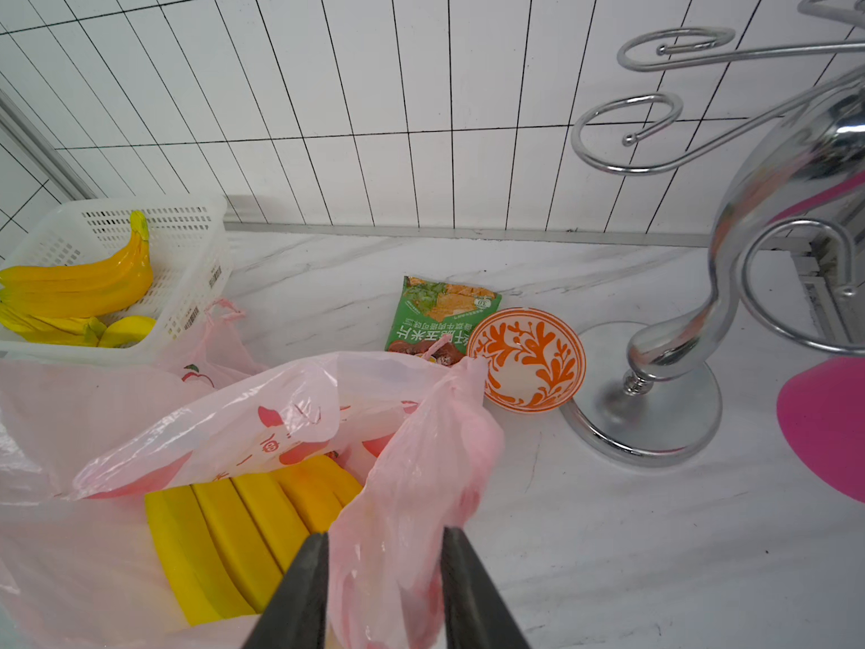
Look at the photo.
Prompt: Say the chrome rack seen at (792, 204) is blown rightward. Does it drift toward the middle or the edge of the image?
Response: the edge

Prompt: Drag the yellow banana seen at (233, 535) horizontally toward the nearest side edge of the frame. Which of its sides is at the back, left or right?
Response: right

